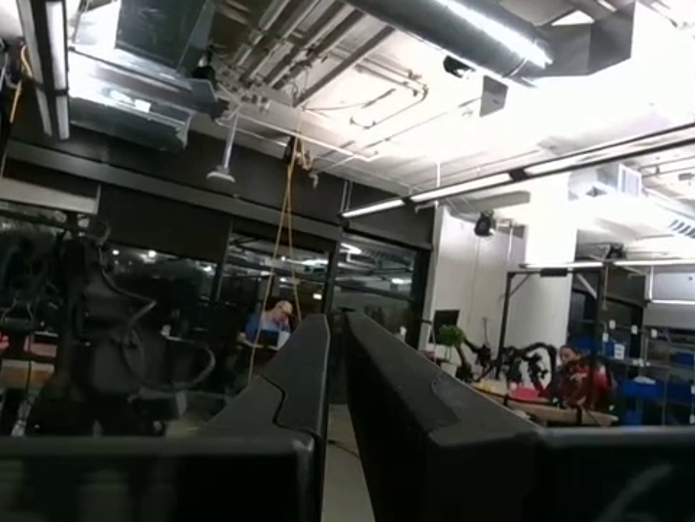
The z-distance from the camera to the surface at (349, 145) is 4.5 meters.
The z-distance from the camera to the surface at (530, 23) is 2.5 meters.
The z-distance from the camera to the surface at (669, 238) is 5.0 meters.
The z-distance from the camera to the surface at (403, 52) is 3.2 meters.
